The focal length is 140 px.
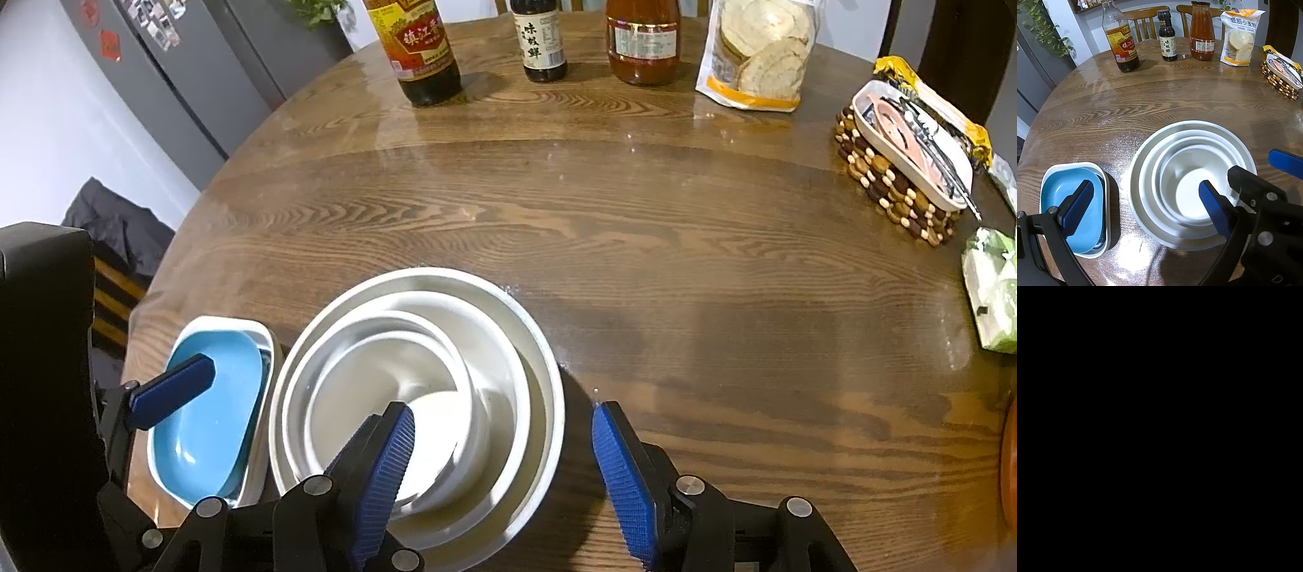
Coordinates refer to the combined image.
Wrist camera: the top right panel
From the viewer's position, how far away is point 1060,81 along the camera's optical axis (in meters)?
0.907

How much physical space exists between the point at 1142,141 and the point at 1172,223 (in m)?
0.140

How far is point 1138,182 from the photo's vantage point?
0.135 meters

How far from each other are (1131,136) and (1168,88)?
136mm

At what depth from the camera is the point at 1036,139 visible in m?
0.264

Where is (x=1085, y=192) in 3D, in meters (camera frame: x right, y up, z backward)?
(-0.056, -0.038, -0.086)

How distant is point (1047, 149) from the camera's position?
0.784ft

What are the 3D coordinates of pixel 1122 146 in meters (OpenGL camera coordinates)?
(-0.063, -0.005, -0.221)

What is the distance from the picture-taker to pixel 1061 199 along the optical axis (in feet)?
0.550

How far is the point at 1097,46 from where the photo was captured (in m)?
1.043

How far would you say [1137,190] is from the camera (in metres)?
0.130

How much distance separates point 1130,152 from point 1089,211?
115 mm

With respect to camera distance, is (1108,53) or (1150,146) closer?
(1150,146)

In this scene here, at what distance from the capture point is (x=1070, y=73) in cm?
42.3

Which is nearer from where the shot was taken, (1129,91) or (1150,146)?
(1150,146)

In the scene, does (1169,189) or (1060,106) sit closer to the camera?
(1169,189)

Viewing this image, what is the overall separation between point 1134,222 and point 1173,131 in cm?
13.3
